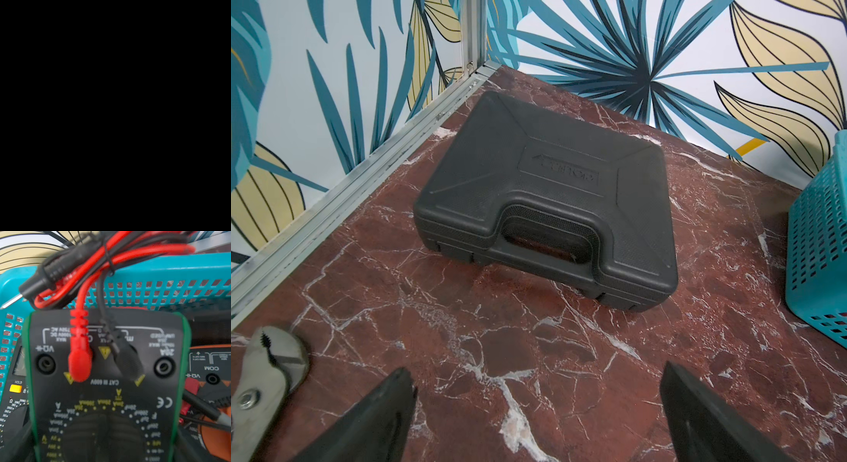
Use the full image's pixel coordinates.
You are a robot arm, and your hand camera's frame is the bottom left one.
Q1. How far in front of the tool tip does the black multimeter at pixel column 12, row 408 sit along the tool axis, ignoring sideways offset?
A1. 3.9 cm

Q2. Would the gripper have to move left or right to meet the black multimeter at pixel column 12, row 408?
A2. left

